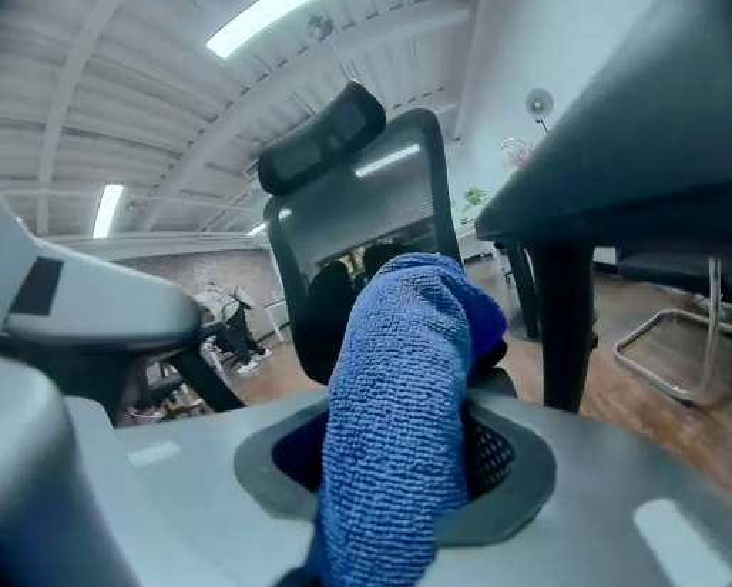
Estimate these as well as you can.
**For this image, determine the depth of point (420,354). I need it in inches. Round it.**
3 in

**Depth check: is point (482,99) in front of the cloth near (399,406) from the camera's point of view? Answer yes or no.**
no

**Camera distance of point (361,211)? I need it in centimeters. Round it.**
44 cm

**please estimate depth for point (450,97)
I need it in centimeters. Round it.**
246 cm

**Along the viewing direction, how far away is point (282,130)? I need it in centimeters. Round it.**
259 cm

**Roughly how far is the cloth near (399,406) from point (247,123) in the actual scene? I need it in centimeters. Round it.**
278 cm

